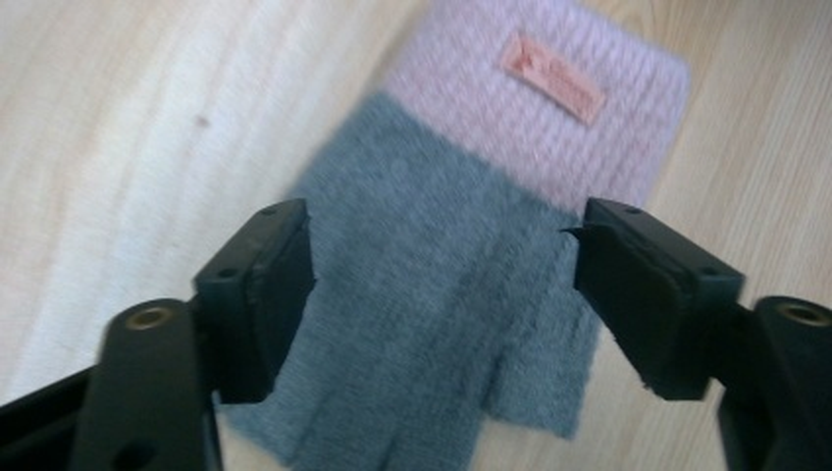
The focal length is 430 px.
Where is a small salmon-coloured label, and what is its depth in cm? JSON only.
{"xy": [538, 65], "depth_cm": 15.5}
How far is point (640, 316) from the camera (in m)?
0.082
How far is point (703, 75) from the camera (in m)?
0.164
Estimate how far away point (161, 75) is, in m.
0.140
